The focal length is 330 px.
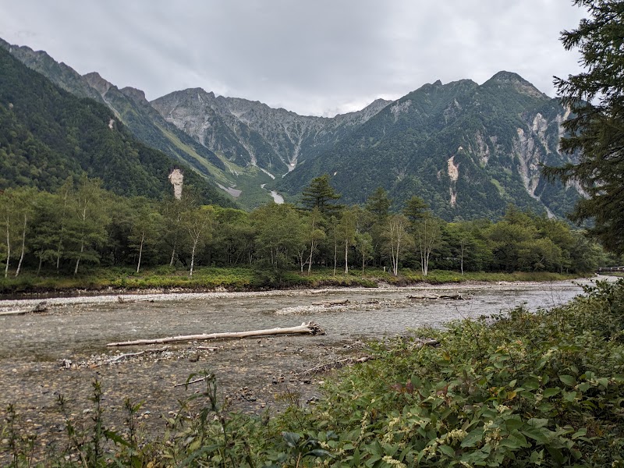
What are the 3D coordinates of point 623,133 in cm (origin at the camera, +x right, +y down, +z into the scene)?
(923, -297, 982)

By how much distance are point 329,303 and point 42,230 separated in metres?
36.8

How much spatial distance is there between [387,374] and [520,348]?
102 inches

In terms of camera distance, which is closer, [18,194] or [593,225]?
[593,225]

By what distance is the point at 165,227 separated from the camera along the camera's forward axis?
5572 centimetres

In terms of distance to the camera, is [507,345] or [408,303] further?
[408,303]

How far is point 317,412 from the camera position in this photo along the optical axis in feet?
14.8

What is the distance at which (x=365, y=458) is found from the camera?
2.90 metres

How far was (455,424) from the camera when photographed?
279 cm

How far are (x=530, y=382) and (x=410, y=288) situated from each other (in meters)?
55.9

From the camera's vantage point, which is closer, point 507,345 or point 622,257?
point 507,345

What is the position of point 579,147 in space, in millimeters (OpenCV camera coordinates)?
(11130, -3580, 13766)

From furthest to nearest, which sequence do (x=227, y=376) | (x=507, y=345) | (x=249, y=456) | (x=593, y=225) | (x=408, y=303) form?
(x=408, y=303), (x=593, y=225), (x=227, y=376), (x=507, y=345), (x=249, y=456)

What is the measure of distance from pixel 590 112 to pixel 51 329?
27046mm

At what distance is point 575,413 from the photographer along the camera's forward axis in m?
2.94

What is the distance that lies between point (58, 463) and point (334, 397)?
3.21 meters

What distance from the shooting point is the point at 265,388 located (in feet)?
30.4

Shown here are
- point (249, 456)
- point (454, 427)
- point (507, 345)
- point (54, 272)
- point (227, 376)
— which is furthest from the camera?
point (54, 272)

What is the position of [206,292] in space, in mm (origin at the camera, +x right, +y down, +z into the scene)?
(-13655, 7508, 42812)

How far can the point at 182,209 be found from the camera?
62.2m

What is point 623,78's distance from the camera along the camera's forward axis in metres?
10.6

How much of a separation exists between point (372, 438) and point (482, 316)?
5181mm

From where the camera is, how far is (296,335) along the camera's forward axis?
17219 millimetres
